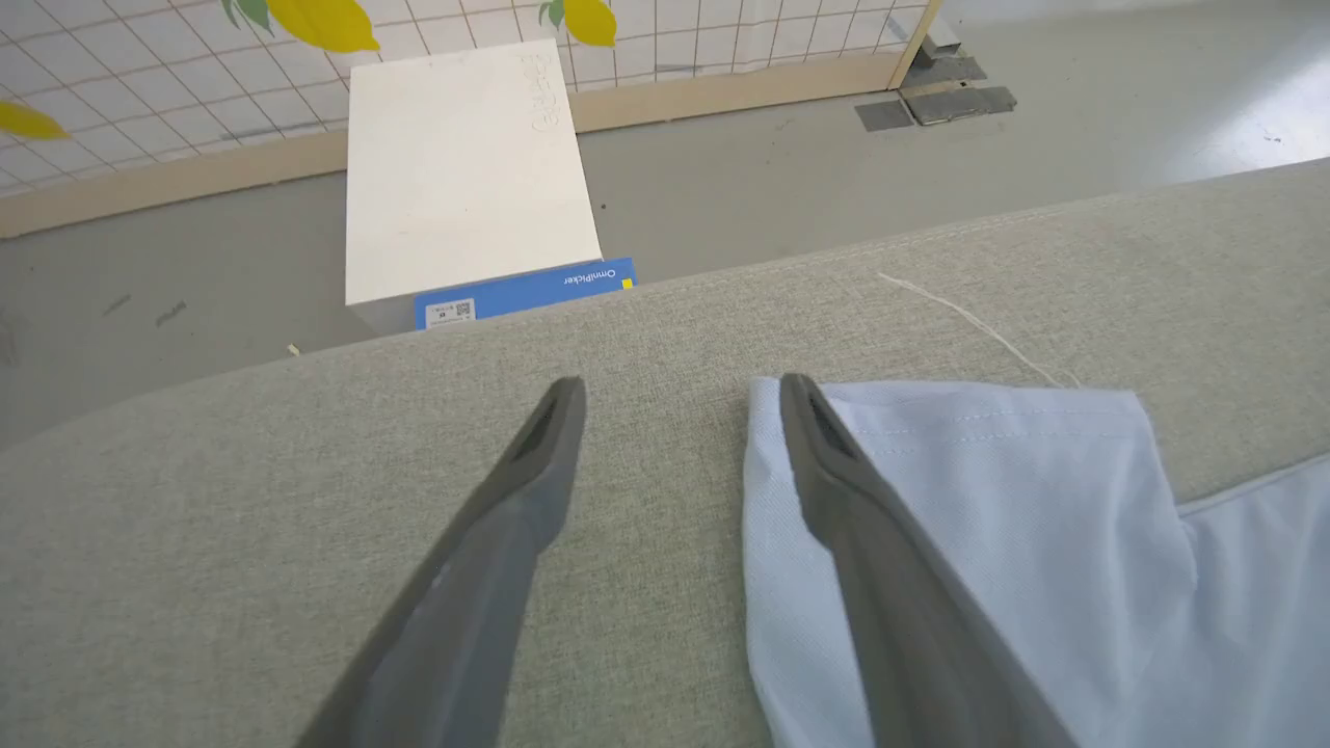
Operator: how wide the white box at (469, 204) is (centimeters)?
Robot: 22.2 centimeters
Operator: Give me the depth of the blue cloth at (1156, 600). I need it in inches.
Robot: 5.8 inches
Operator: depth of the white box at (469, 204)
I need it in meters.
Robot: 0.472 meters
